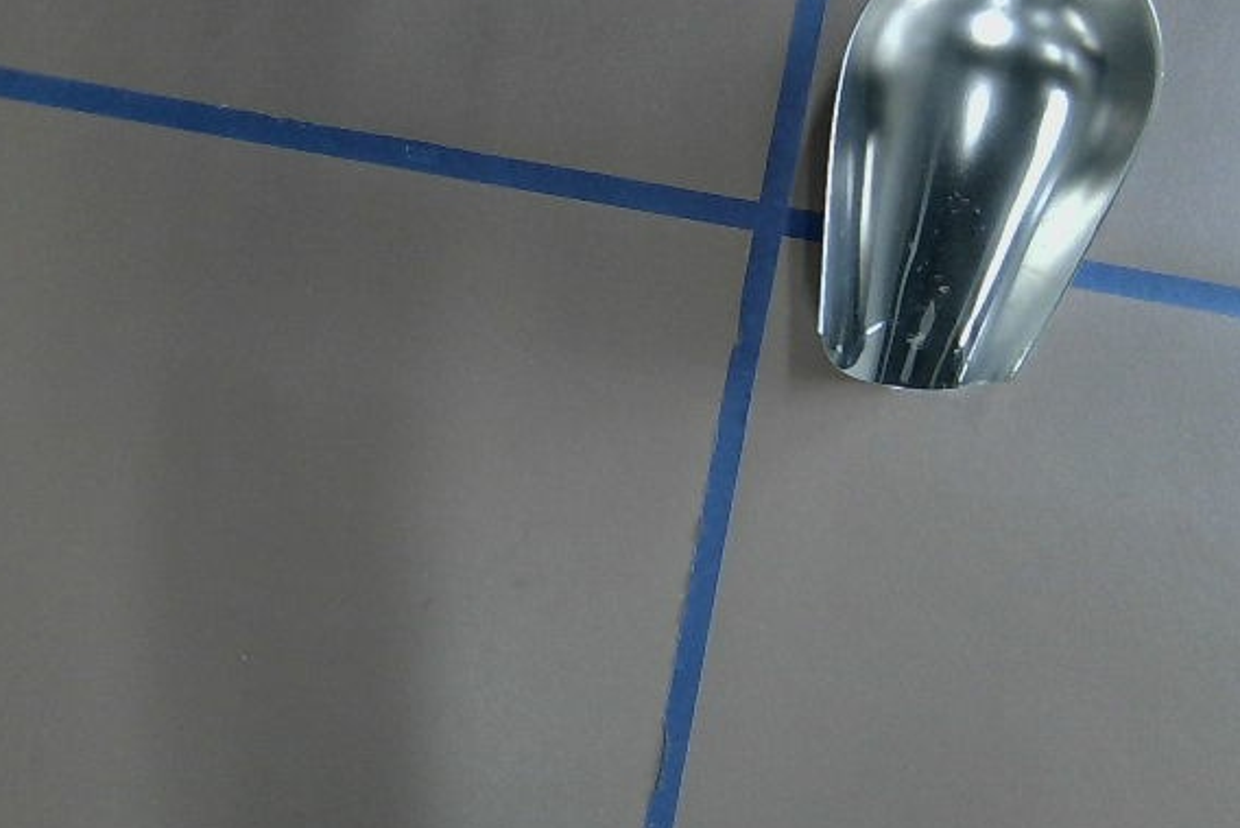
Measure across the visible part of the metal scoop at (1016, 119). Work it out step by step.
True size ≈ 9.6 cm
Opposite edges: (843, 55), (1132, 162)
Apparent size = sqrt((1132 - 843)^2 + (162 - 55)^2) = 308 px
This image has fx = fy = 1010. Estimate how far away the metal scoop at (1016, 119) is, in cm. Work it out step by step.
Distance from the camera = focal length * true size / apparent size = 1010 * 9.6 / 308 = 31.5 cm
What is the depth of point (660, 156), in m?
0.34
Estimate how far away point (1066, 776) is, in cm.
36.1
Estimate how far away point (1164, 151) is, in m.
0.35
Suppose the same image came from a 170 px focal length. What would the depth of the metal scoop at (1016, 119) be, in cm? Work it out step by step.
Distance from the camera = focal length * true size / apparent size = 170 * 9.6 / 308 = 5.3 cm
